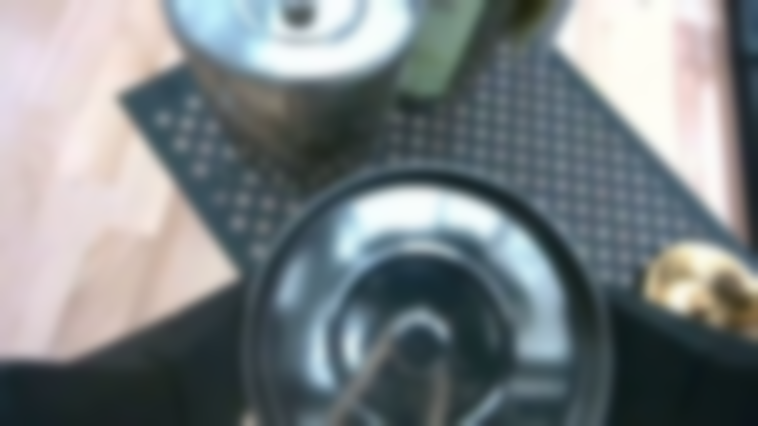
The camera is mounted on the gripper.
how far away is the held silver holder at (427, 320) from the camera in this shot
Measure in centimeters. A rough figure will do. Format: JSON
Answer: {"answer_cm": 8}
